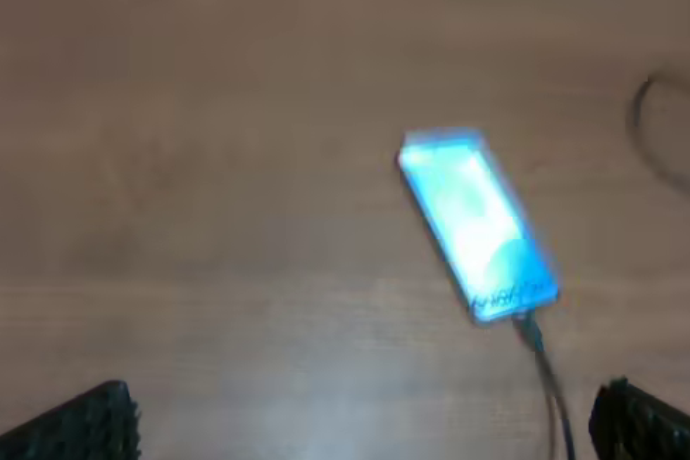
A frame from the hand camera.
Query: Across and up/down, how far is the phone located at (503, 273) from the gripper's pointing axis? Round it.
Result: 11 centimeters right, 9 centimeters down.
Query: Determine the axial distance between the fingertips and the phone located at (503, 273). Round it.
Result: 22 centimeters.
